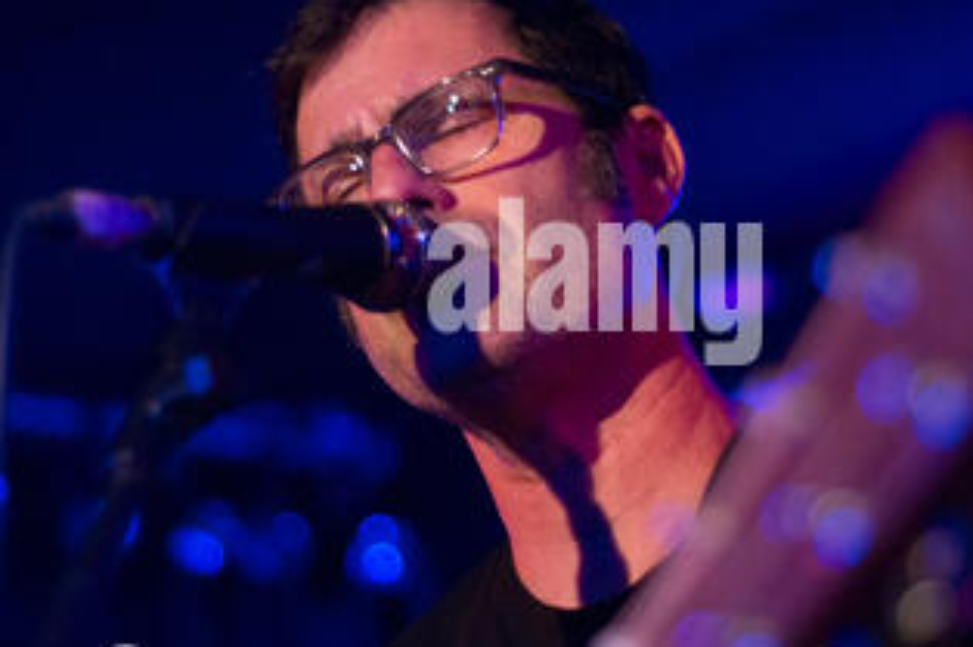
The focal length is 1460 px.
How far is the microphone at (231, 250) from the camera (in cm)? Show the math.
Edges: (32, 227), (425, 247)
Actual size across the line of sight ~ 31.8 cm
Apparent size = sqrt((425 - 32)**2 + (247 - 227)**2) = 394 px
Distance = focal length * actual size / apparent size = 1460 * 31.8 / 394 = 117.8 cm
